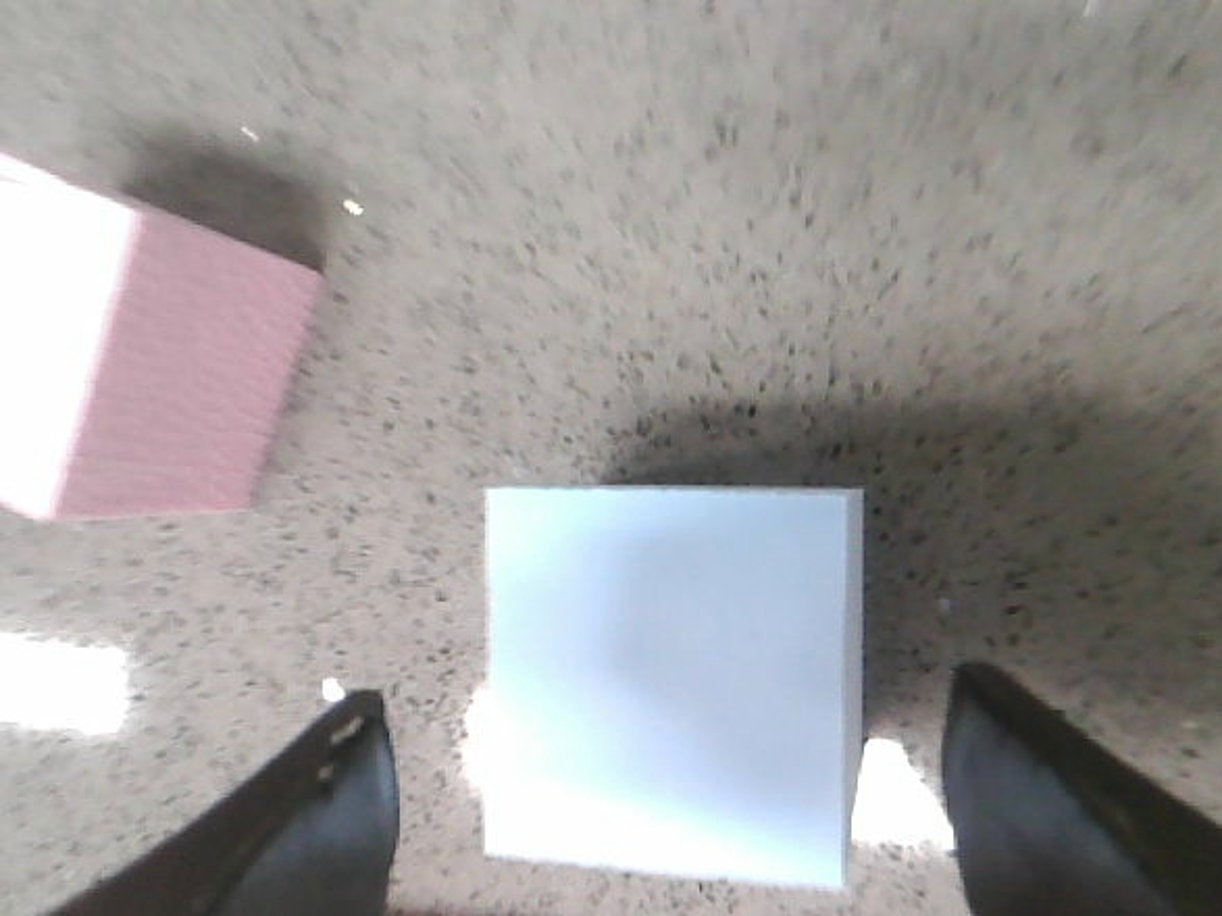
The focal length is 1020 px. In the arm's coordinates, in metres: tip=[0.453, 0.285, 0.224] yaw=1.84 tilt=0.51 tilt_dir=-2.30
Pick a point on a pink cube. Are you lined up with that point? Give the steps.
Pink cube: at (150, 332)
Going straight down, the gripper lands at: (760, 701)
Gap right in the image ≈ -0.116 m
Gap up in the image ≈ 0.066 m
Image right, in the arm's axes = (cos(yaw), sin(yaw)) = (cos(1.84), sin(1.84)) = (-0.266, 0.964)
Image up, in the arm's axes = (-sin(yaw), cos(yaw)) = (-0.964, -0.266)
Move = gap right × image right + gap up × image up = -0.116 × (-0.266, 0.964) + 0.066 × (-0.964, -0.266) = (-0.033, -0.129) m
Goal = tip + move = (0.453, 0.285) + (-0.033, -0.129) = (0.420, 0.156) m
Length of the move = √((-0.033)² + (-0.129)²) = 0.133 m
Lined up (within 0.02 m)? 0.133 ≥ 0.02, so no
